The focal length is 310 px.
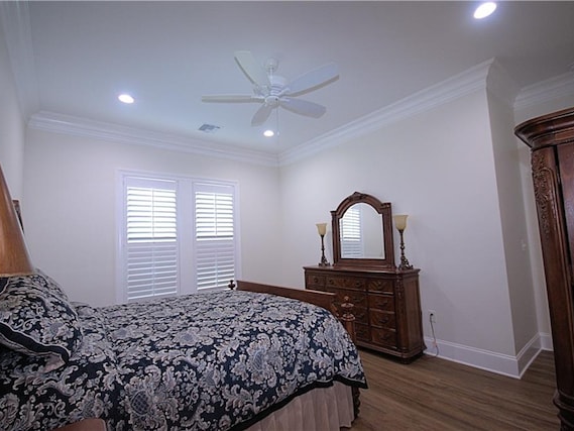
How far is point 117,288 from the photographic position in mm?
3769

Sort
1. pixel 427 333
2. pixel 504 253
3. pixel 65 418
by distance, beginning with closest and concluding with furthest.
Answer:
pixel 65 418
pixel 504 253
pixel 427 333

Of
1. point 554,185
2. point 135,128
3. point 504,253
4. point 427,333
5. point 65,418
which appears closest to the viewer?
point 65,418

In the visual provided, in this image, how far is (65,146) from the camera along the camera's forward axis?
11.8 feet

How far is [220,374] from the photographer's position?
5.12 ft

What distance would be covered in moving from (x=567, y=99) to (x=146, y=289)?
5219mm

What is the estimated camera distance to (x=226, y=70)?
2.74m

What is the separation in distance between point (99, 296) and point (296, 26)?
359 cm

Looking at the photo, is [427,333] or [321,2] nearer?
[321,2]

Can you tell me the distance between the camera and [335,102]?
11.6 ft

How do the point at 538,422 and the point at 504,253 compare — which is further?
the point at 504,253

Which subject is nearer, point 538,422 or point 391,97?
point 538,422

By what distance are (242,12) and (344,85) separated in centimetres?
137

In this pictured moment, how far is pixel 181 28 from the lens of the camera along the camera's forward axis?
7.30ft

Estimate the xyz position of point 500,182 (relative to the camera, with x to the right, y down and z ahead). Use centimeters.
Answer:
(207, -32, 300)

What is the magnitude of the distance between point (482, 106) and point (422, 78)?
0.64 meters

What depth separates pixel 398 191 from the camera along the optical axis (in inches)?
146

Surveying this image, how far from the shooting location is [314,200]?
15.9 feet

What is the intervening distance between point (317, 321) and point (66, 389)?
139 centimetres

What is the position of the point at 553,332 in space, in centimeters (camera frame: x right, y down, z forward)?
(175, 77, 204)

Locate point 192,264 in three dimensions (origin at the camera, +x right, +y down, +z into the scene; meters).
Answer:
(-1.37, 0.71, 4.40)

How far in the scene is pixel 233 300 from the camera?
2.65m

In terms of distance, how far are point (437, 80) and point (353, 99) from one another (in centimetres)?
85
